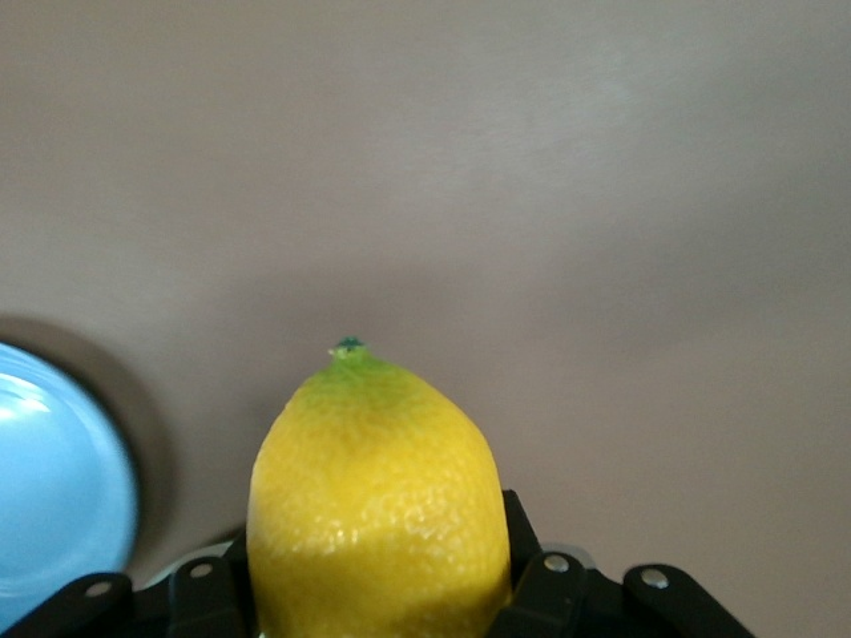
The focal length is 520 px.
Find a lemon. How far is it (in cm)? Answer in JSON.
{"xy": [379, 532], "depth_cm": 9.5}
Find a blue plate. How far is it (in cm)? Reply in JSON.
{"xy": [69, 499], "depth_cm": 32.1}
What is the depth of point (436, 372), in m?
0.326
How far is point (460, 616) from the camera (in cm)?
9.8
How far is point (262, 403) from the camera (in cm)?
32.6
